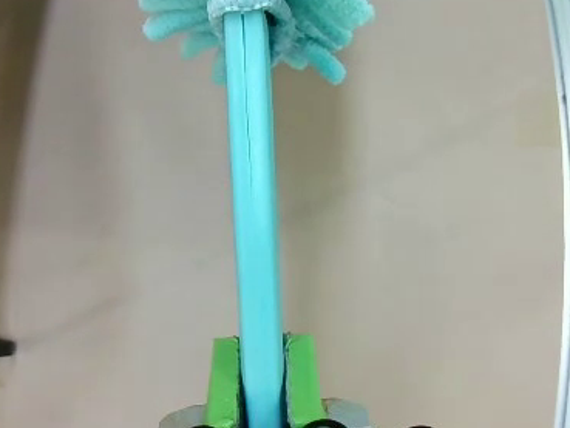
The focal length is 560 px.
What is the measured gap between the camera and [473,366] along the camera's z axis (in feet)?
1.177

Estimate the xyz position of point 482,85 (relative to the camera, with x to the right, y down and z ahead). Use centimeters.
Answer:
(14.8, -9.4, 39.3)

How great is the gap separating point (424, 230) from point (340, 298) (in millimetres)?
73

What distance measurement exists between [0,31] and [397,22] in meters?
0.329

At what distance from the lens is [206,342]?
36.9cm

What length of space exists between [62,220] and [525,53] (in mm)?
373

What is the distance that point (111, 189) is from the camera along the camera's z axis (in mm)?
391

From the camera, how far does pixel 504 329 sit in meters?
0.362

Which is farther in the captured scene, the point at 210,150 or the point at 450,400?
the point at 210,150

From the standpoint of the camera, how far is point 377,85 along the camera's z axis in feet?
1.297

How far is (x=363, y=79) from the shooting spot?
397 mm

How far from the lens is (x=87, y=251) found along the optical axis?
1.258 feet

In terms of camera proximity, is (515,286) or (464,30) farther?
(464,30)

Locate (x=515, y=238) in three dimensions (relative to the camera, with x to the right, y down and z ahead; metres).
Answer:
(0.162, 0.017, 0.373)

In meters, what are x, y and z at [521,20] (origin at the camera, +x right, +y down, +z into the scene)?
(0.190, -0.151, 0.401)

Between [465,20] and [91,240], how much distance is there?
326 millimetres

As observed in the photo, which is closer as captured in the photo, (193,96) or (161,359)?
(161,359)

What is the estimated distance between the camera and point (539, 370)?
1.166 ft

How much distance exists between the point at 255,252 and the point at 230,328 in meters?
0.257

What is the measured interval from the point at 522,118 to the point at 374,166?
0.120 m

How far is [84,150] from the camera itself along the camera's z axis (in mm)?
397
